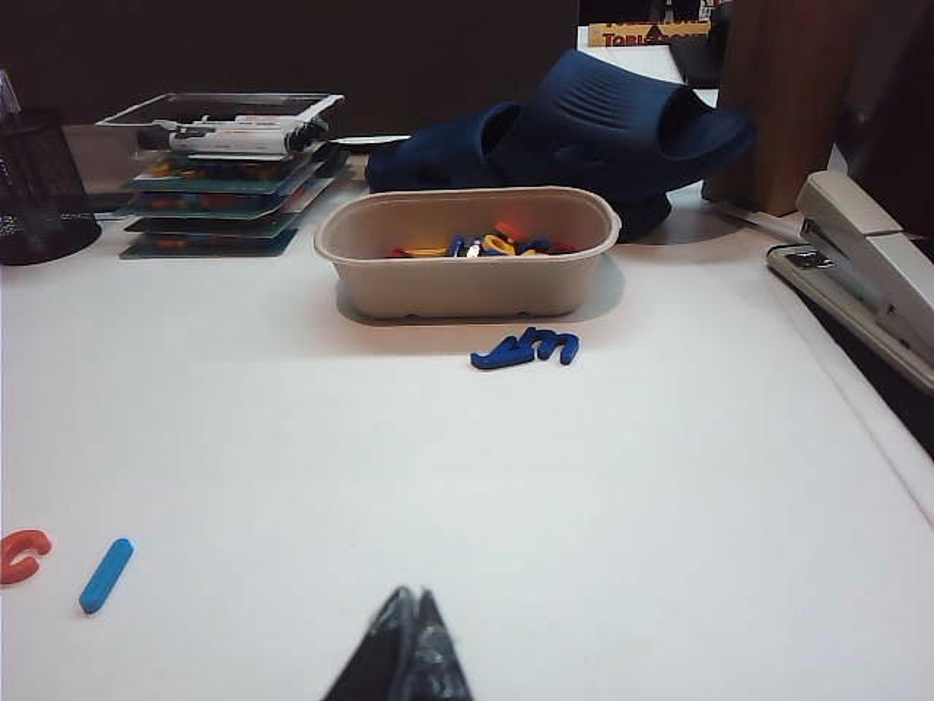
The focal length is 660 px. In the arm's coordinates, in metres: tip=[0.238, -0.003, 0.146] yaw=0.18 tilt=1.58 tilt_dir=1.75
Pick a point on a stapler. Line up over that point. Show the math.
Stapler: at (860, 269)
Spot straight below the gripper: below the picture
Error right in the picture ≈ 0.217 m
Error up in the picture ≈ 0.290 m
Picture right, in the arm's axes = (cos(yaw), sin(yaw)) = (cos(0.18), sin(0.18)) = (0.984, 0.179)
Picture up, in the arm's axes = (-sin(yaw), cos(yaw)) = (-0.179, 0.984)
Move = error right × picture right + error up × picture up = 0.217 × (0.984, 0.179) + 0.290 × (-0.179, 0.984) = (0.162, 0.324) m
New position = tip + move = (0.238, -0.003) + (0.162, 0.324) = (0.400, 0.321) m
Distance to move = √(0.162² + 0.324²) = 0.362 m
Lined up already (within 0.02 m)? 0.362 ≥ 0.02, so no
